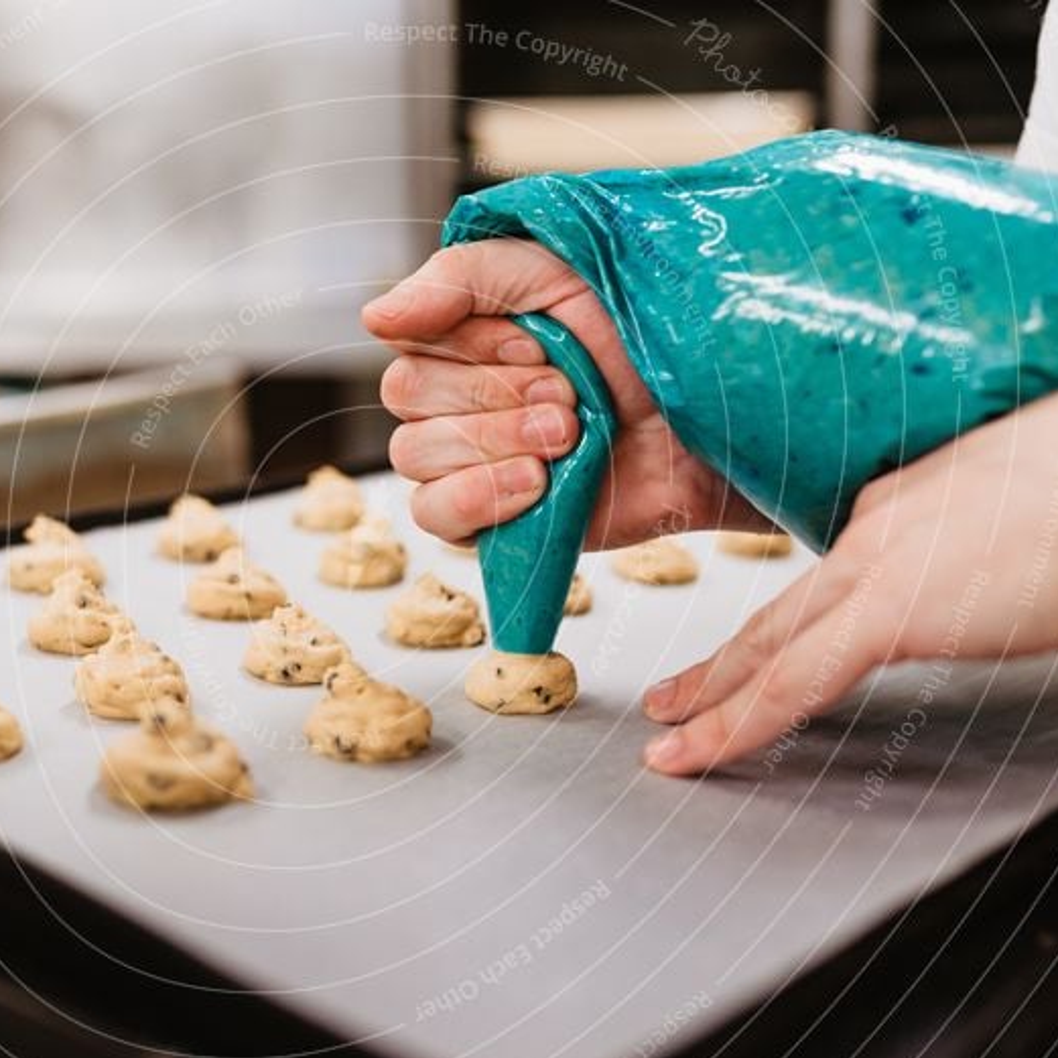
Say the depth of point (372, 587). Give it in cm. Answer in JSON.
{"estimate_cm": 87.4}
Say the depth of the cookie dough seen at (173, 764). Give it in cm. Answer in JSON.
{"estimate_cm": 65.5}
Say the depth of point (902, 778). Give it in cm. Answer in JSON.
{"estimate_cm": 66.8}
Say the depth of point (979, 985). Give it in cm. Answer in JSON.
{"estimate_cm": 59.7}
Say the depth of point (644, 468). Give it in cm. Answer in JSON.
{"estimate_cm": 72.9}
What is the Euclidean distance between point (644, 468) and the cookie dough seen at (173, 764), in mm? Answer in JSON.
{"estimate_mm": 191}
